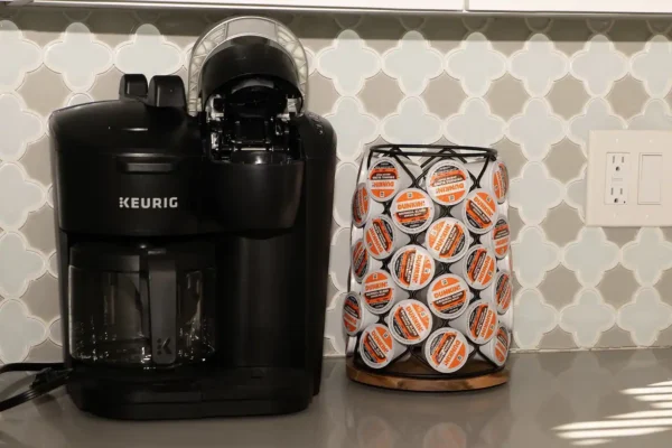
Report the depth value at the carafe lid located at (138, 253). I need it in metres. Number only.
1.49
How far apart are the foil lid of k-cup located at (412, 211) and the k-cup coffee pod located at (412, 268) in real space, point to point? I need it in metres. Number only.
0.07
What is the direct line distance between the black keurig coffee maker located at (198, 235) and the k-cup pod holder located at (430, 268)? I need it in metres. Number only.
0.27
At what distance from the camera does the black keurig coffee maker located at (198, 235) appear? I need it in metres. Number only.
1.54
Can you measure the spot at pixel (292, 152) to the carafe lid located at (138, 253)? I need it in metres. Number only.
0.20
